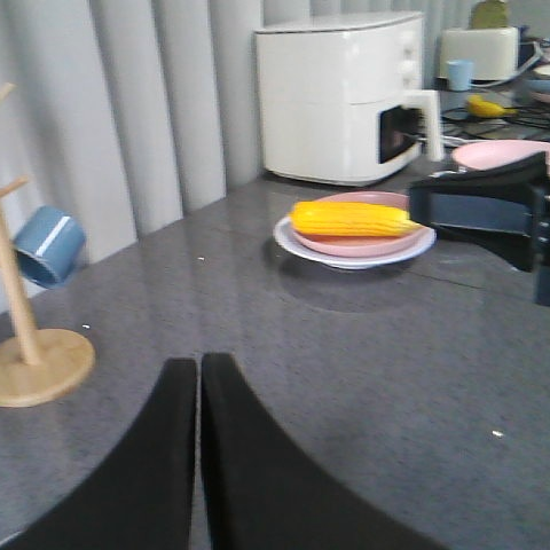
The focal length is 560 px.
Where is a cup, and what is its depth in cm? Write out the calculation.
Location: (48, 243)
Opposite edges: (21, 229), (76, 265)
Apparent size = sqrt((76 - 21)**2 + (265 - 229)**2) = 66 px
Physical size ~ 6.7 cm
Depth = focal length * physical size / apparent size = 560 * 6.7 / 66 = 56.8 cm
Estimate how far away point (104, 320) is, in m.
0.668
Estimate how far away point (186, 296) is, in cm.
70.0
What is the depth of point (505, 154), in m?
0.904
